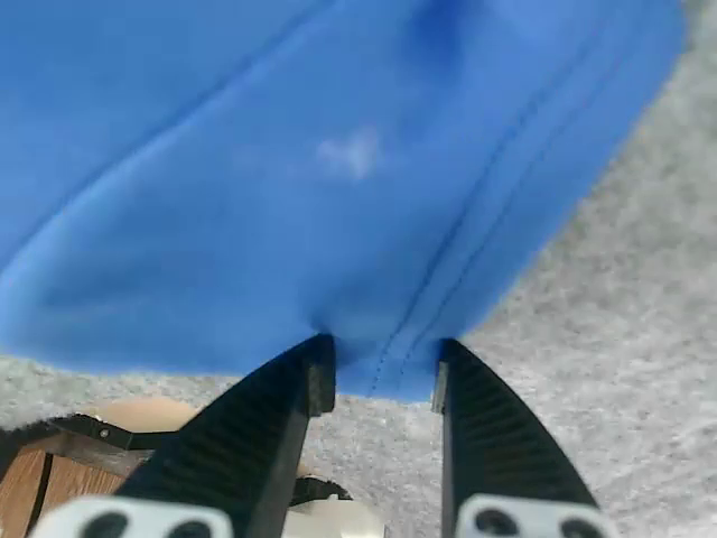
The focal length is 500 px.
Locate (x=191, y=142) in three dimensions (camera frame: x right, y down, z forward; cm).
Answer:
(-3.1, -2.2, 8.8)

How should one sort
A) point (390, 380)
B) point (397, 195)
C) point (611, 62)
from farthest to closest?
1. point (390, 380)
2. point (397, 195)
3. point (611, 62)

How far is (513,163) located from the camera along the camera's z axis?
8.3 centimetres

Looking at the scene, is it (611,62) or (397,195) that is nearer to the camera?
(611,62)

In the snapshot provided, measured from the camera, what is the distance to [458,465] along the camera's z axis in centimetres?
8.6

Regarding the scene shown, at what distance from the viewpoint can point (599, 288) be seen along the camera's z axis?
0.104 meters

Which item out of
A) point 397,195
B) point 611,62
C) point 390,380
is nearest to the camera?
point 611,62

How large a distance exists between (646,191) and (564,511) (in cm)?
5.4

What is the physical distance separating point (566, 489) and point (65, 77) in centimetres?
10.5

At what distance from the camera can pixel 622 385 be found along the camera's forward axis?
126mm

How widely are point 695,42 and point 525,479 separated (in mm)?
69

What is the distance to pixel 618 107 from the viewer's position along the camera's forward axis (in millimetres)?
74

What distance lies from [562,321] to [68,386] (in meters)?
0.146

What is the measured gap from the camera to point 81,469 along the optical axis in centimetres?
22.6

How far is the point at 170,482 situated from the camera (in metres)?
0.081

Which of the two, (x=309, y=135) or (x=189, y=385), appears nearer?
(x=309, y=135)

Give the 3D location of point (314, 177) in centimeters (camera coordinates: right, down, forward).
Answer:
(-1.0, -1.6, 9.0)

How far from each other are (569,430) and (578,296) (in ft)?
0.187

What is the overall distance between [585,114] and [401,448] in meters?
0.118

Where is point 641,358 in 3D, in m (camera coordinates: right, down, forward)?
(0.063, 0.020, 0.117)

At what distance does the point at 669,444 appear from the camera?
0.143 metres

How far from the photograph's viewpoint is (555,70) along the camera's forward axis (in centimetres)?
7.1
